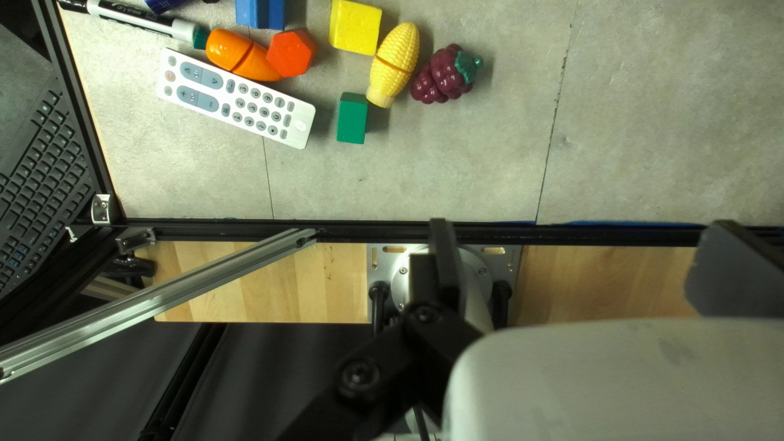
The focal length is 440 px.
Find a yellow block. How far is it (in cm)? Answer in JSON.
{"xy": [355, 18], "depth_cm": 38.2}
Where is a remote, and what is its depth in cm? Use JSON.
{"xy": [202, 87], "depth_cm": 41.7}
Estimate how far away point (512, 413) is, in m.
0.067
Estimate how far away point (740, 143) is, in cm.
46.6
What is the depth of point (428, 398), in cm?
11.0
